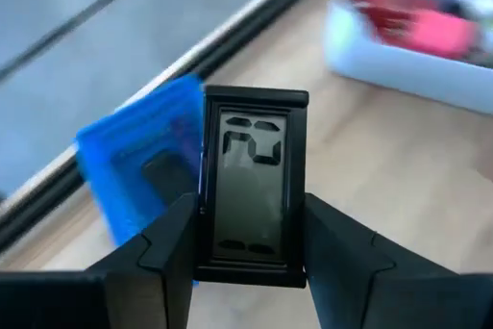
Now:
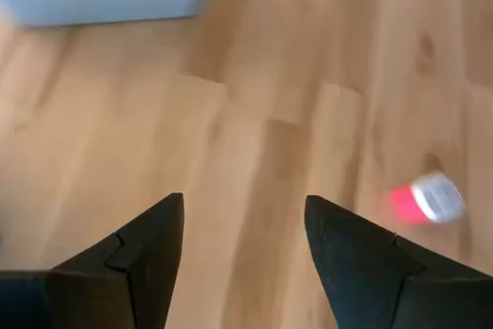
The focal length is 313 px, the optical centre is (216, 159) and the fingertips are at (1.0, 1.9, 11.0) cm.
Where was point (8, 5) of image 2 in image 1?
[337, 55]
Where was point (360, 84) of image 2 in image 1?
out of view
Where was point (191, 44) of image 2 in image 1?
[486, 142]
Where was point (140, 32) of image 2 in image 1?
[439, 111]
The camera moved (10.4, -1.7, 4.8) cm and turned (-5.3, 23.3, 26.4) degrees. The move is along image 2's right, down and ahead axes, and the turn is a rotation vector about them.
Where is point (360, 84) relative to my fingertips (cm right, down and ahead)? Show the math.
Same point in image 1: out of view, so can't triangulate
Depth ~ 28.6 cm
Right of the camera ~ 13.4 cm
Down from the camera ~ -6.9 cm
Offset = (right, down, depth) - fingertips = (13.4, -6.9, 28.6) - (1.0, 1.9, 11.0) = (12.4, -8.8, 17.6) cm
If I closed now, would that point be between the fingertips? no
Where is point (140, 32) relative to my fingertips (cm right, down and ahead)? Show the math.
Same point in image 1: (439, 111)
Lens distortion: small
With the camera's turn undone = (439, 111) rotated by (5.3, -23.3, -26.4) degrees = (248, 35)
Disparity in x = 248 - 140 = 108 px
Pixels from centre = 248 - 216 = 32 px
Depth = (focal length * move right - pixels from centre * move ahead) / disparity = (313 * 10.4 - 32 * 4.8) / 108 = (3255.2 - 153.6) / 108 = 3101.6 / 108 = 28.7 cm
Right of the camera = (x - centre x) * depth / focal length = (140 - 216) * 28.7 / 313 = -7.0 cm
Down from the camera = (y - centre y) * depth / focal length = (32 - 159) * 28.7 / 313 = -11.6 cm
Offset = (right, down, depth) - fingertips = (-7.0, -11.6, 28.7) - (1.0, 1.9, 11.0) = (-8.0, -13.5, 17.7) cm
If I closed now, would that point be between the fingertips? no
